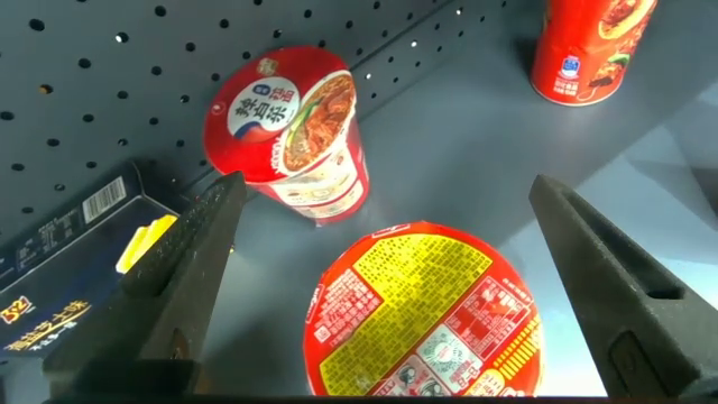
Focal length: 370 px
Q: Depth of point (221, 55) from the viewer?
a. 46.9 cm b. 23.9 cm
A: b
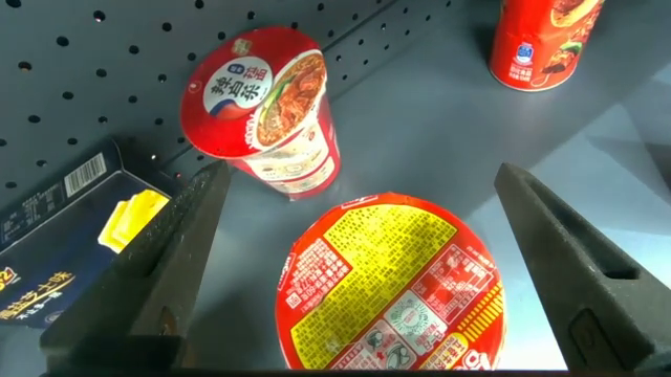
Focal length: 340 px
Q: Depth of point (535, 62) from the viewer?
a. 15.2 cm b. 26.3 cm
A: b
